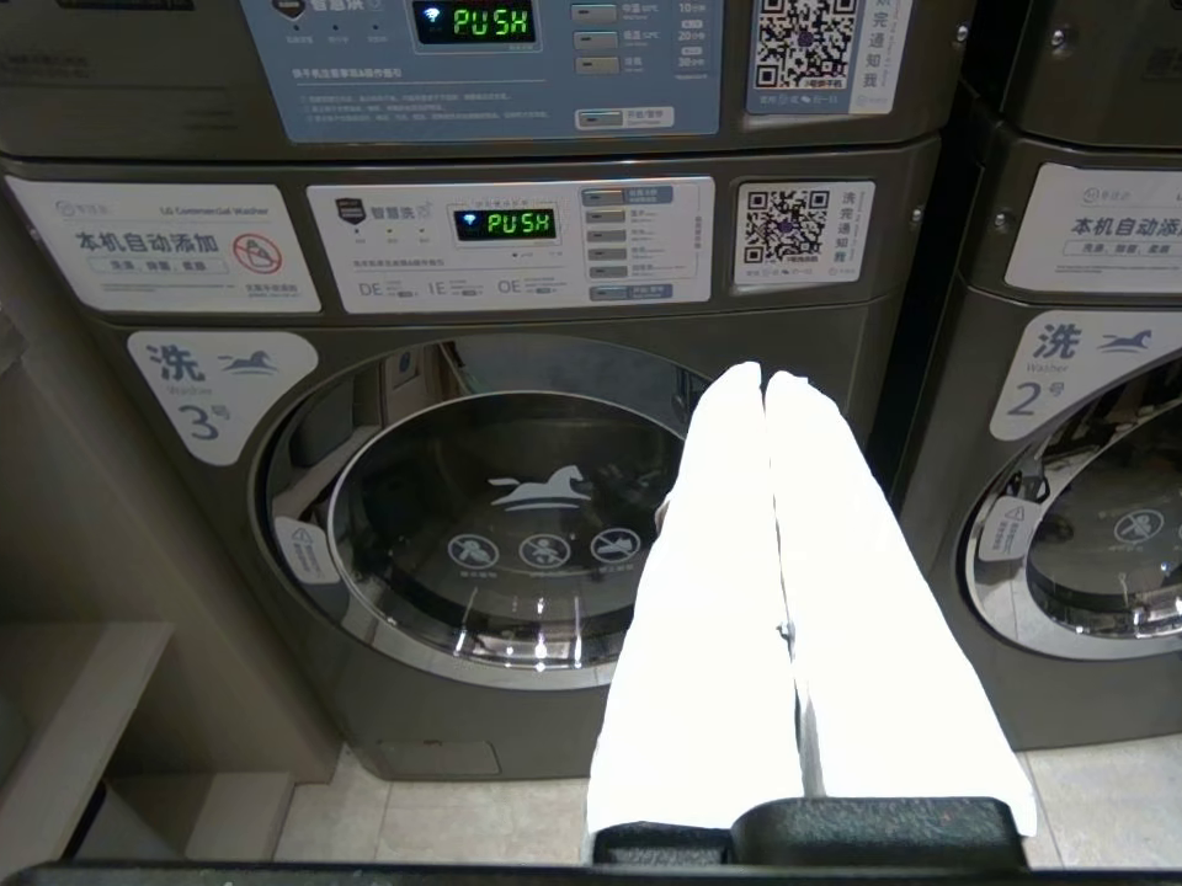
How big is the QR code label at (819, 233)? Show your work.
Actual size ~ 9.8 cm
Edge pixels: (739, 233), (866, 233)
Size in pixels = 866 - 739 = 127 px
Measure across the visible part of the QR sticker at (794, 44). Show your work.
Actual size ~ 6.2 cm
Edge pixels: (756, 44), (852, 44)
Size in pixels = 852 - 756 = 96 px
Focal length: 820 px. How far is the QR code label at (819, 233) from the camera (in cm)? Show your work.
Distance = focal length * actual size / size in pixels = 820 * 9.8 / 127 = 63.3 cm
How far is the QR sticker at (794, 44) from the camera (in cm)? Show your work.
Distance = focal length * actual size / size in pixels = 820 * 6.2 / 96 = 53.0 cm
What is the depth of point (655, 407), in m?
0.727
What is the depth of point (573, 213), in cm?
57.4
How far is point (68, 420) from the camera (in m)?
0.693
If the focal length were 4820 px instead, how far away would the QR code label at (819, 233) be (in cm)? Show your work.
Distance = focal length * actual size / size in pixels = 4820 * 9.8 / 127 = 371.9 cm
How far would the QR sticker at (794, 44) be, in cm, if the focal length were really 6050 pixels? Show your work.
Distance = focal length * actual size / size in pixels = 6050 * 6.2 / 96 = 390.7 cm
